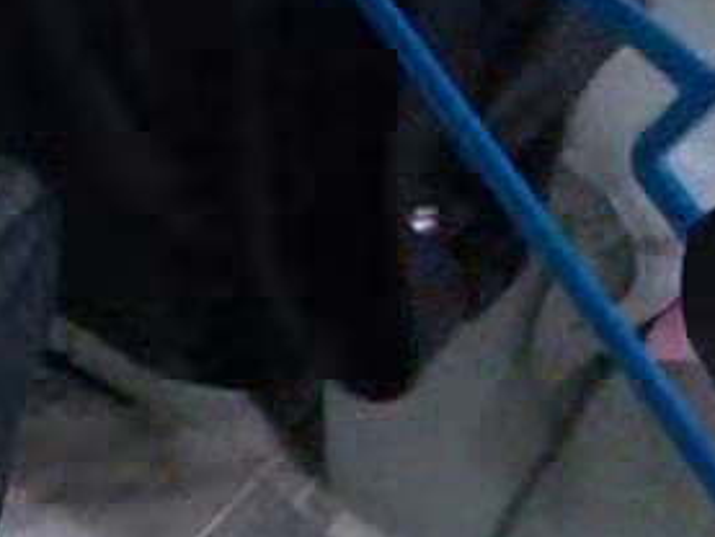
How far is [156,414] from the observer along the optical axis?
3.263 feet

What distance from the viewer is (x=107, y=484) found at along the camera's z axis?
93.8cm

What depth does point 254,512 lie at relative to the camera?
3.152 ft

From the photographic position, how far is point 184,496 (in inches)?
37.41

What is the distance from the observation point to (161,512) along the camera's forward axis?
935mm

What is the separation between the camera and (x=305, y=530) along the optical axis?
0.96m

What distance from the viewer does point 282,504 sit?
97.5 cm

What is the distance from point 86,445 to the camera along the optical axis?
0.95 meters

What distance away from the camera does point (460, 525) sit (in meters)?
0.95
